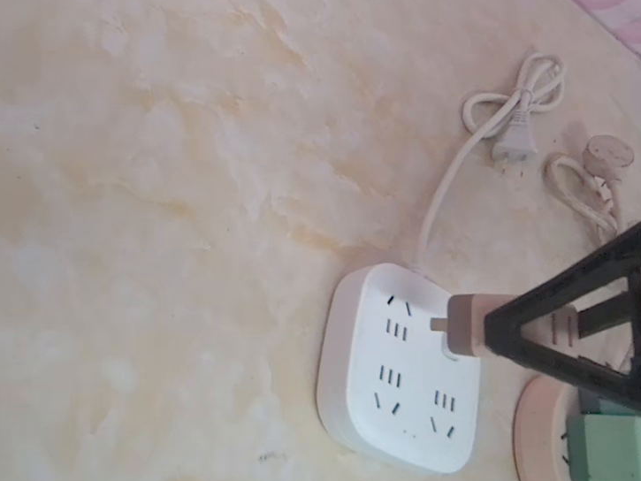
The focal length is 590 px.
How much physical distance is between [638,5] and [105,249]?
0.64 meters

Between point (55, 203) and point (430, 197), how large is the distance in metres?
0.26

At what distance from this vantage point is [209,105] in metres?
0.34

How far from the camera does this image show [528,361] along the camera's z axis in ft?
0.88

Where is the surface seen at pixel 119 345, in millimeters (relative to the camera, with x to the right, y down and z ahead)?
(-98, 47, 276)

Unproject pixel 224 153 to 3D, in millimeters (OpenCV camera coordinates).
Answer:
(-58, -47, 335)

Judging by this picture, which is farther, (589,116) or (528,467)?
(589,116)

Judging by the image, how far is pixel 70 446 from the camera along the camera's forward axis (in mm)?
253

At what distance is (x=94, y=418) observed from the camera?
0.26 metres

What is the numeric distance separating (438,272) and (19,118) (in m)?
0.28

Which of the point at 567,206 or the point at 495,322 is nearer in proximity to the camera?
the point at 495,322

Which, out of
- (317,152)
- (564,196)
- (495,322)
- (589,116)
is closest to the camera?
(495,322)

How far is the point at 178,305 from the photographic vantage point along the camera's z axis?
11.74 inches

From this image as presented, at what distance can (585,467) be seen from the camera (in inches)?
15.76

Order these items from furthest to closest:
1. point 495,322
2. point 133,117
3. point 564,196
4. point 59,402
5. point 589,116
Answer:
point 589,116, point 564,196, point 133,117, point 495,322, point 59,402

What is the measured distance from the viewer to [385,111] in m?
0.42

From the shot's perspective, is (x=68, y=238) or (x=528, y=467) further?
(x=528, y=467)

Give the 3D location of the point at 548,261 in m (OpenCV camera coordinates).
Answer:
(0.176, 0.014, 0.500)

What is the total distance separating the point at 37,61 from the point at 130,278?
0.11m

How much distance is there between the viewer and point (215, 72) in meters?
0.34

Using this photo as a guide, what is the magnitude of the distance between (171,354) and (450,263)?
0.22m

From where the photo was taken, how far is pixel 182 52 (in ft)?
1.09

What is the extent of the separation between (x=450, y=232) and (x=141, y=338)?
0.24 meters
